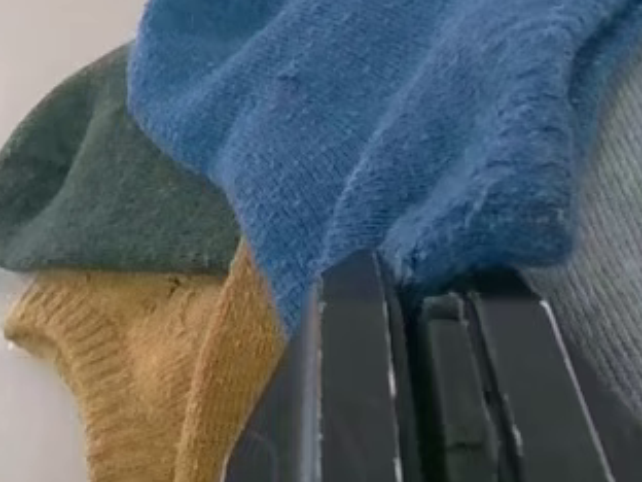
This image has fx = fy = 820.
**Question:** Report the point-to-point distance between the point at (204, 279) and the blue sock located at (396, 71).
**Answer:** about 62 mm

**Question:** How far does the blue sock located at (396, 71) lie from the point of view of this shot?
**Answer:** about 129 mm

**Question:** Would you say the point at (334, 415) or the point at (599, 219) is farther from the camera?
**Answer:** the point at (599, 219)

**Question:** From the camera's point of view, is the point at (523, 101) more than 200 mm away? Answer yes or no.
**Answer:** no

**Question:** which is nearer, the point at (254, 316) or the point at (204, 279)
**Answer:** the point at (254, 316)

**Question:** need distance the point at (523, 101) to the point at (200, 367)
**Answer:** about 69 mm

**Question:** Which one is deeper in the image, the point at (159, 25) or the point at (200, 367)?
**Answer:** the point at (159, 25)

